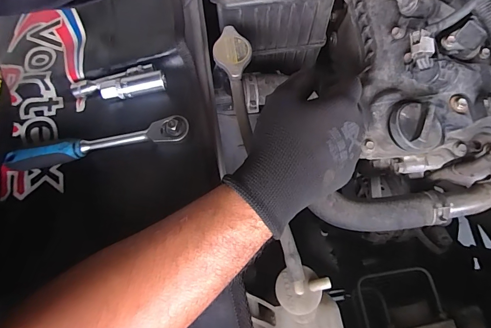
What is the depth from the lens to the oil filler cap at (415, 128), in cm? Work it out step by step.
Edge pixels: (387, 127), (443, 128)
Actual size across the view ≈ 5.9 cm
Apparent size = √((443 - 387)² + (128 - 127)²) = 56 px
Focal length ≈ 340 px
Depth = focal length × actual size / apparent size = 340 × 5.9 / 56 = 35.8 cm
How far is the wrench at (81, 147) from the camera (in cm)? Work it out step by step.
Edge pixels: (4, 163), (188, 126)
Actual size across the view ≈ 18.7 cm
Apparent size = √((188 - 4)² + (163 - 126)²) = 188 px
Depth = focal length × actual size / apparent size = 340 × 18.7 / 188 = 33.8 cm
